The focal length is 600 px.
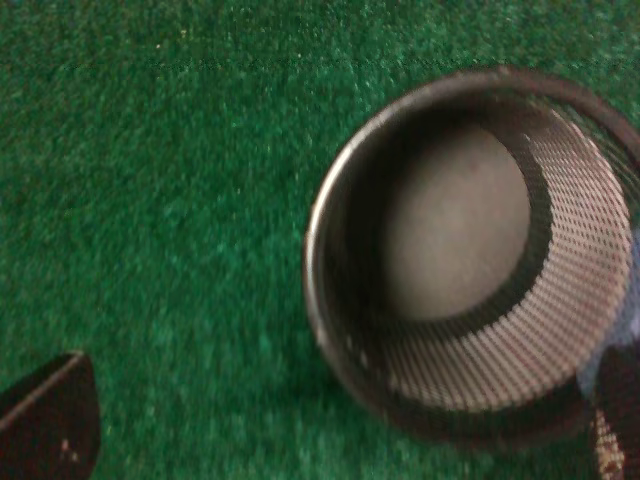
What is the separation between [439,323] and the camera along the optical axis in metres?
0.227

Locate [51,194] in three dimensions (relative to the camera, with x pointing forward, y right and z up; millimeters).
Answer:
(231, -104, 19)

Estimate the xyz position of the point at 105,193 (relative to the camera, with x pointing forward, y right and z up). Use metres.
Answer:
(0.232, -0.084, 0.019)

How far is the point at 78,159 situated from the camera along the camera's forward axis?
23.0 cm

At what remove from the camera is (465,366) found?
7.28 inches

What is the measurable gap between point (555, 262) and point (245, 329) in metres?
0.118

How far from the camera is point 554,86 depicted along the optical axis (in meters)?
0.139

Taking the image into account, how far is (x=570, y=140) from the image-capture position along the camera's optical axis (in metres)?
0.163

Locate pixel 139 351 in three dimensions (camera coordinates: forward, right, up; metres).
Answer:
(0.241, -0.073, -0.042)

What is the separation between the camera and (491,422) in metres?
0.153

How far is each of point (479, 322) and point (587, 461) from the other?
8.8 cm

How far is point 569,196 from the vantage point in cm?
18.5

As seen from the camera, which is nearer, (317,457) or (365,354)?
(365,354)

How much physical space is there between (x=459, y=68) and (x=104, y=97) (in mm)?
132

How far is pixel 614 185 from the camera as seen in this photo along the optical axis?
0.155 metres

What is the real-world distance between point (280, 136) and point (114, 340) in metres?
0.103

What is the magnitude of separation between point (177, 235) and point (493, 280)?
0.401ft

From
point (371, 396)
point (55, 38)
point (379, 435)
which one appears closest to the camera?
point (371, 396)

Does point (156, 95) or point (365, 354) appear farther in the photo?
point (156, 95)

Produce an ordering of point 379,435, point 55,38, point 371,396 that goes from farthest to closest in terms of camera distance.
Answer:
point 379,435, point 55,38, point 371,396

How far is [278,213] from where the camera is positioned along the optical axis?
234 mm

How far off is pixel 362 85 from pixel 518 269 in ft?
0.295

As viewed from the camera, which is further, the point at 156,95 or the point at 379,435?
the point at 379,435
